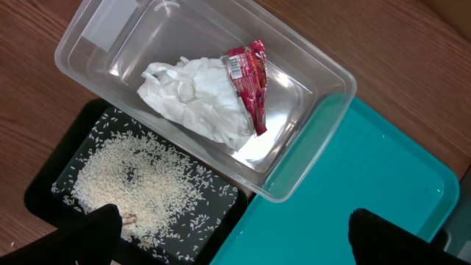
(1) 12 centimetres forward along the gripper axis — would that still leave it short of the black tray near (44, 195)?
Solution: yep
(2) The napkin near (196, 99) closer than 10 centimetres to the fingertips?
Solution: nope
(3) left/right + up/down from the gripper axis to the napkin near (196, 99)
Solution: 5.8 centimetres left, then 3.6 centimetres down
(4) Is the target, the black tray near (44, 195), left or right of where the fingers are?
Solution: left
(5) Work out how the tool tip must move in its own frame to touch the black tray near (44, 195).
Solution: 29.0 centimetres left, then 16.8 centimetres down, then 20.7 centimetres forward
